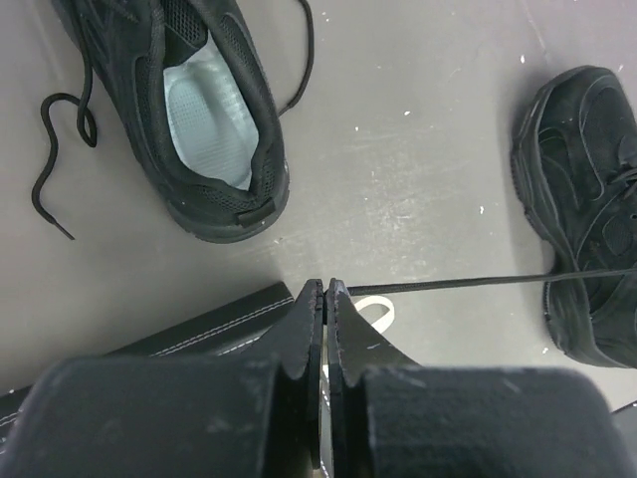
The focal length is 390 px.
farther-by the spot at pixel x=576, y=62 vs the mid shoe at x=587, y=199 (cm):
5.0
camera-to-spot at pixel x=68, y=172 distance (cm):
26.7
range to the spot at pixel x=407, y=127 (cm):
32.5
